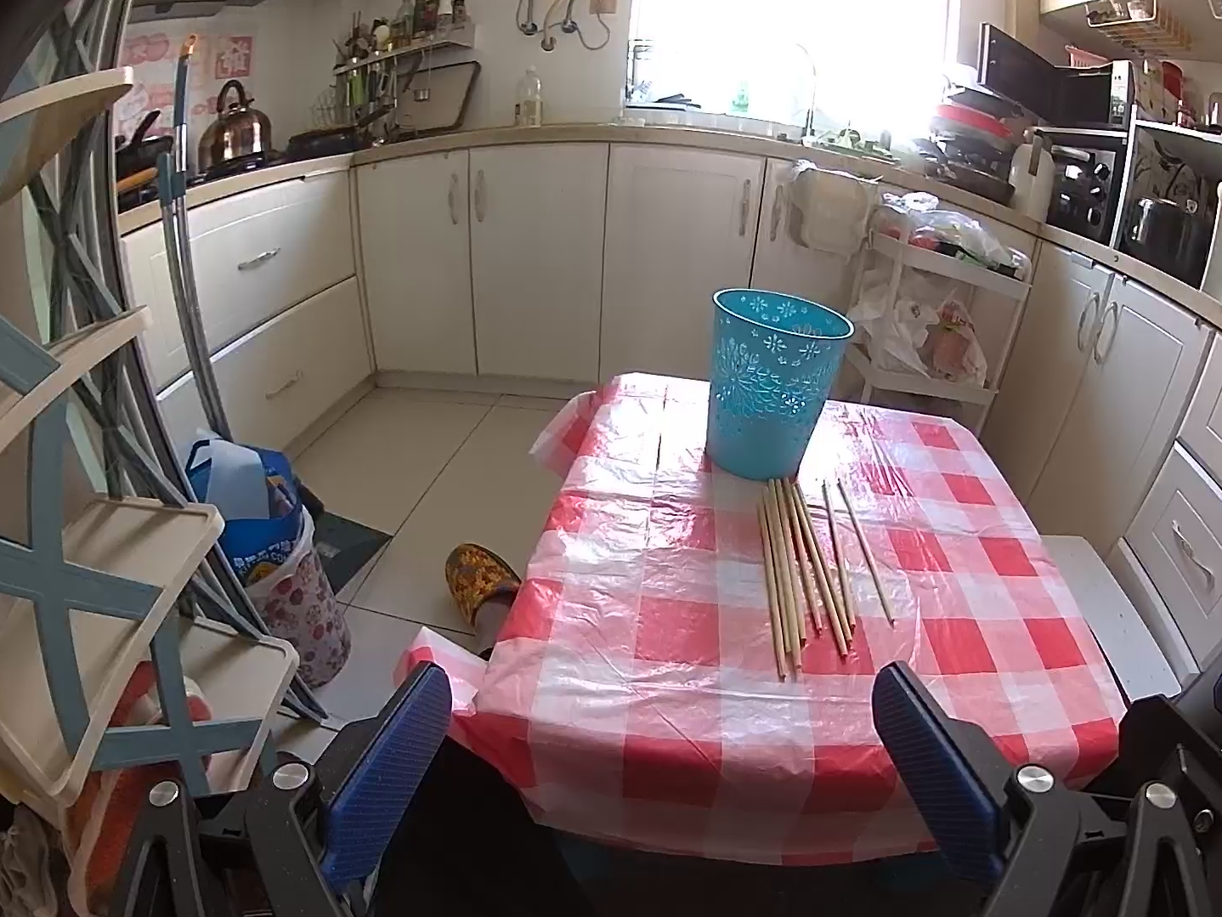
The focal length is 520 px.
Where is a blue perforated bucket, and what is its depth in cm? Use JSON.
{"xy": [777, 348], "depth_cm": 40.8}
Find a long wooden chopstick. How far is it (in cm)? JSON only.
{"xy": [768, 559], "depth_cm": 41.4}
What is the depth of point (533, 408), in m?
1.44
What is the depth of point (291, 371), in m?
1.06
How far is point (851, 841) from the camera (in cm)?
29.8
